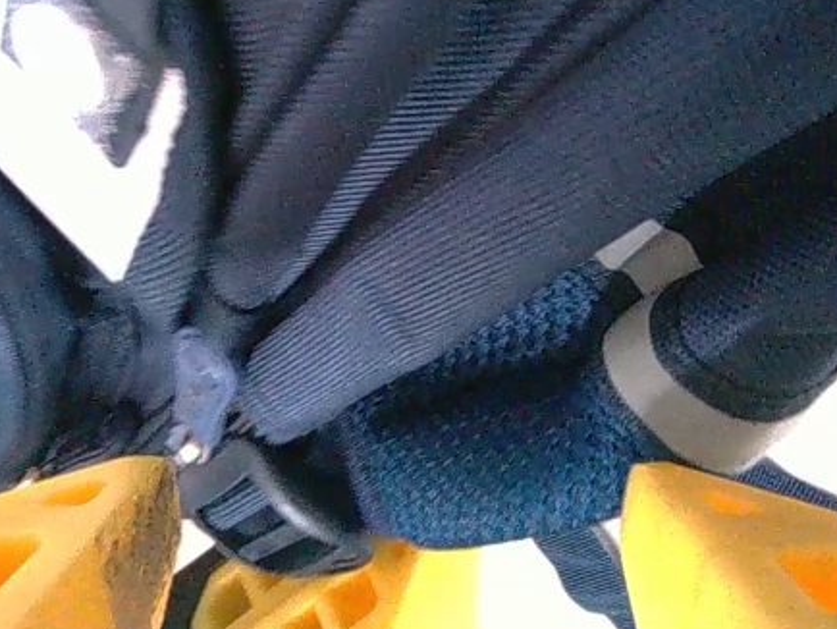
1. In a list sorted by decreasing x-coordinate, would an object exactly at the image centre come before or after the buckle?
before
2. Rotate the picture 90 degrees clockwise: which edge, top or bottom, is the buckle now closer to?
top
